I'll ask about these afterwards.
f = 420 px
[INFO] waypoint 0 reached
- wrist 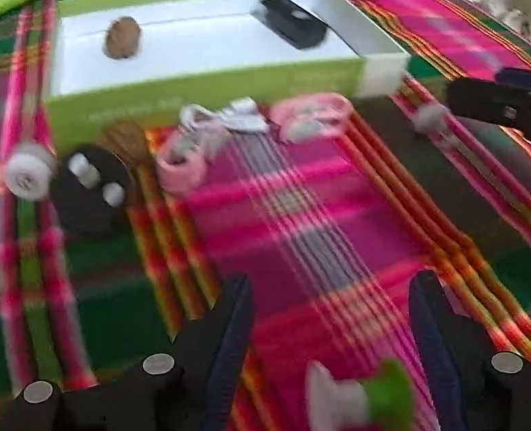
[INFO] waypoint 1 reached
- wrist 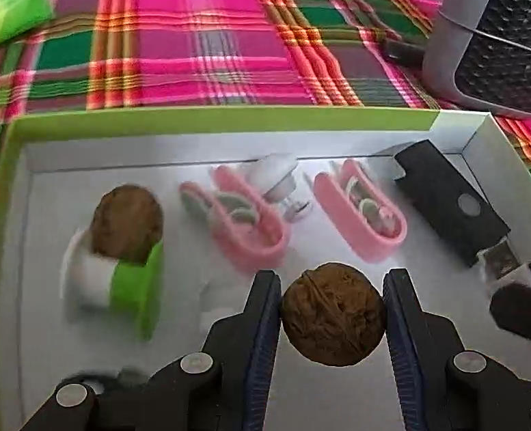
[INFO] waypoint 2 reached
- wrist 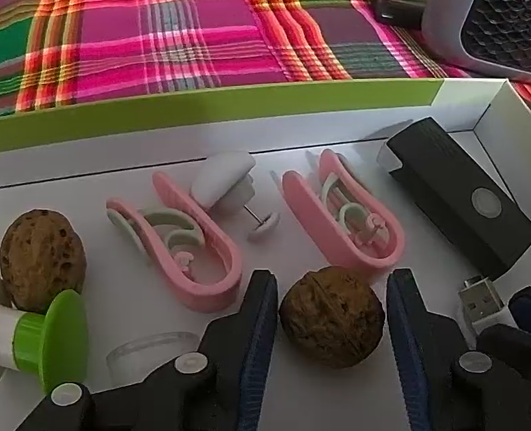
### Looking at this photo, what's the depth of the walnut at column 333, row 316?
109 mm.

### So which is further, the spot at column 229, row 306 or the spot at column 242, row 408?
The spot at column 229, row 306.

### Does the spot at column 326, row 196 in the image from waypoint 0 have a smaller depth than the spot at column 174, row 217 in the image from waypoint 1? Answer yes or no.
No.

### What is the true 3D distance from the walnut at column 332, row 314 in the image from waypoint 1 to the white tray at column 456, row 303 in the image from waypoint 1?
98 mm.

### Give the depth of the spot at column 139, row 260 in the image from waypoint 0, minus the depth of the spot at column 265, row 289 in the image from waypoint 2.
79 mm.

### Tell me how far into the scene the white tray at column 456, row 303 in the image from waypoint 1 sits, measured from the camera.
176 mm.

